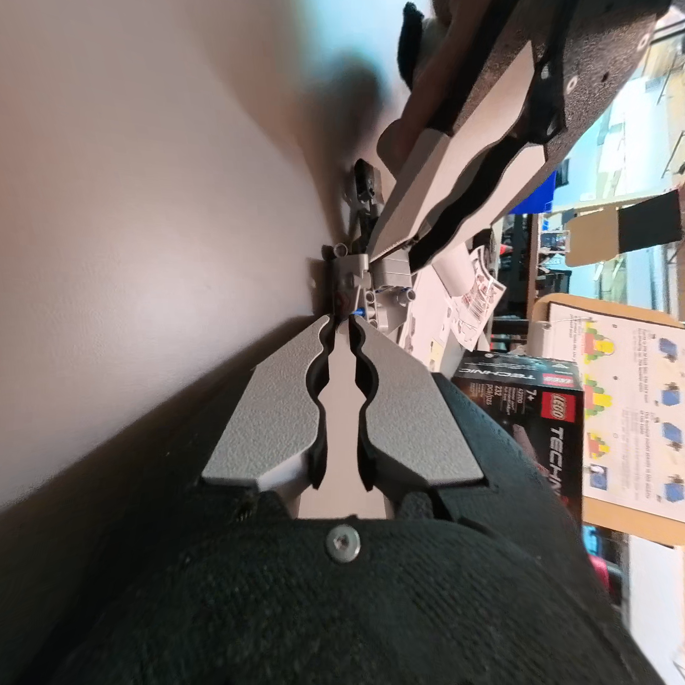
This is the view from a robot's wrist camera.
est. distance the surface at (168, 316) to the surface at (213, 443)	0.043 m
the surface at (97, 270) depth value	0.073 m
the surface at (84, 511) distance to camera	0.073 m
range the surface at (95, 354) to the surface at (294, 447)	0.057 m
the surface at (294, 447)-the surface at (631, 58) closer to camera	The surface at (294, 447)
